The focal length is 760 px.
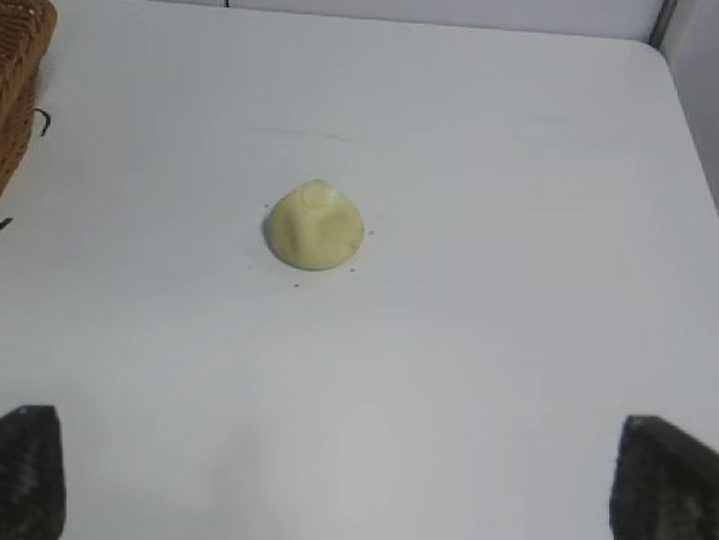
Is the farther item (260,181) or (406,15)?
(406,15)

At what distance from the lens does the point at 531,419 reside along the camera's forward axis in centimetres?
41.1

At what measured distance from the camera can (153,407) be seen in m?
0.404

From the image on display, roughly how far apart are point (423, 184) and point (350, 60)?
0.172 meters

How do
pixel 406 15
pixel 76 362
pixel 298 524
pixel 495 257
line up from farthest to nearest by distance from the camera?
pixel 406 15, pixel 495 257, pixel 76 362, pixel 298 524

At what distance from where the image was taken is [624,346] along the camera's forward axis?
44.9 cm

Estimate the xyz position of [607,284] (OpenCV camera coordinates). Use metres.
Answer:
(0.155, 0.009, 0.482)

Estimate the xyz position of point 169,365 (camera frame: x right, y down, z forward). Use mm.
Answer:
(-106, 53, 423)

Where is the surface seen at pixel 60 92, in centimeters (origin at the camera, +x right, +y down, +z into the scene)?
(-23.7, -14.0, 59.9)

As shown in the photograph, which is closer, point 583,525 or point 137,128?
point 583,525

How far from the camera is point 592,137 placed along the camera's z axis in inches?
23.24

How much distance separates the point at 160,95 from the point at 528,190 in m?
0.295

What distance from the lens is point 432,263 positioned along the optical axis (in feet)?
1.602

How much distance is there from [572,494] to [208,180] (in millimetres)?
314

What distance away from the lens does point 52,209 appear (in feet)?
1.658

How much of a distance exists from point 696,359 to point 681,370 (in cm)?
1.3

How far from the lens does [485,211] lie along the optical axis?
52.4 centimetres

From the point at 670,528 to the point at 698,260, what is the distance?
43.5cm

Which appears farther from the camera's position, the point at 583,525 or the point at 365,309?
the point at 365,309

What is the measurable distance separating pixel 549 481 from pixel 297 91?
0.370 m

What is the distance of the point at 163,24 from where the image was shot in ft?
2.227

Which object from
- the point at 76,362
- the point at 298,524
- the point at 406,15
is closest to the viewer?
the point at 298,524

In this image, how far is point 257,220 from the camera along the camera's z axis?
1.666ft
